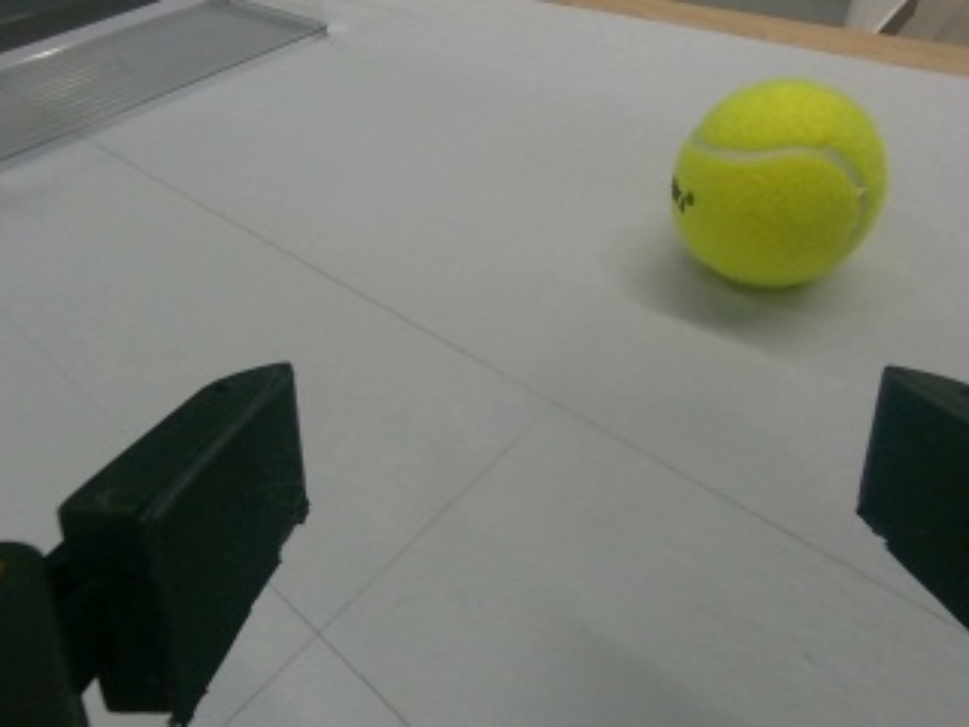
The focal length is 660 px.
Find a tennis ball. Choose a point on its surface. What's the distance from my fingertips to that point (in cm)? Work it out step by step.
Where the fingertips would meet: at (571, 401), depth ~ 11.2 cm
Tennis ball: at (782, 159), depth ~ 19.1 cm
Ahead = object depth - fingertip depth = 19.1 - 11.2 = 7.9 cm
Right of the fingertips ~ 6.8 cm
Down from the fingertips ~ -6.6 cm
Distance = sqrt(ahead**2 + right**2 + down**2) = sqrt(7.9**2 + 6.8**2 + (-6.6)**2) = 12.3 cm
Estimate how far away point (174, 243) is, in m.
0.287
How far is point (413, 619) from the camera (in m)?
0.161
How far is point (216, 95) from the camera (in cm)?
39.7
